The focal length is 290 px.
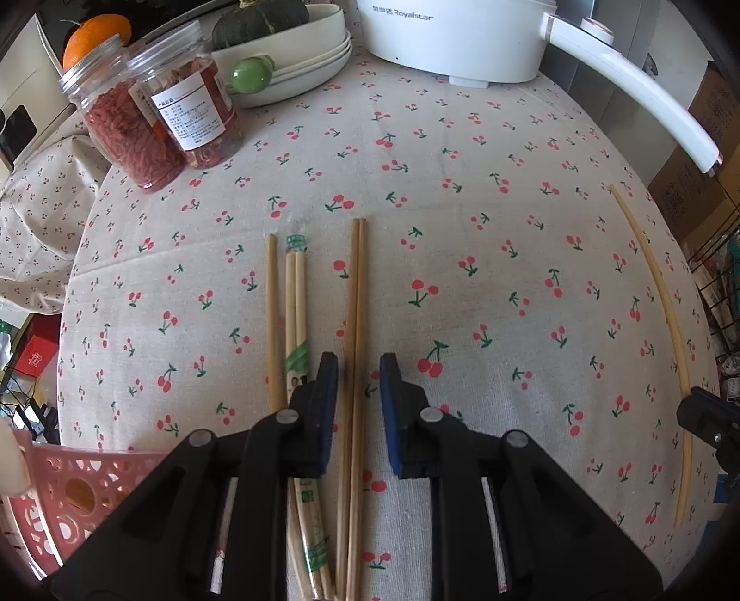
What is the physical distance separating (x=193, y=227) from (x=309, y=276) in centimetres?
9.8

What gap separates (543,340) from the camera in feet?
0.404

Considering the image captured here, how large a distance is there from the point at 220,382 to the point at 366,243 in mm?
107

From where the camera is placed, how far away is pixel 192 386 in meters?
0.131

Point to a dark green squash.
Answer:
[262, 25]

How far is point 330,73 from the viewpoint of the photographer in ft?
0.686

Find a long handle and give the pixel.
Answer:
[633,83]

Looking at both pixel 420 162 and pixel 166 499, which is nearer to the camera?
pixel 166 499

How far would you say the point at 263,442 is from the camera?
0.210 ft

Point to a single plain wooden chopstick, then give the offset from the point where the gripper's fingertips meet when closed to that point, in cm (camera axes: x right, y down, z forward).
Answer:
[272, 318], offset (-4.3, -2.1, 0.9)

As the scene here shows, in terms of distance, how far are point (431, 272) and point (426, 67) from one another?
21.3 centimetres

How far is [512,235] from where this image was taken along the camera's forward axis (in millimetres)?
149

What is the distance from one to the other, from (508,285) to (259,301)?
0.133 metres

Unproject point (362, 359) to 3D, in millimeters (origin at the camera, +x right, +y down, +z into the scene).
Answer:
(2, 31, 128)

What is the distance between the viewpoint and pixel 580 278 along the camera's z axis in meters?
0.133

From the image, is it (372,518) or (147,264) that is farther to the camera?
(147,264)

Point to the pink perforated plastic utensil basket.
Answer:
[69, 490]

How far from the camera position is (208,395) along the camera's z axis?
128 millimetres

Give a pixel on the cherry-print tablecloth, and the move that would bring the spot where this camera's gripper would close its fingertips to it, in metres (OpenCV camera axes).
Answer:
(486,258), offset (0.071, -0.052, 0.014)

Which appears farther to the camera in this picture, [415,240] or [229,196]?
[229,196]

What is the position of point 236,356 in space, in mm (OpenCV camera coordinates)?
(-63, 34, 136)

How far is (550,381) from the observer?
0.115 m
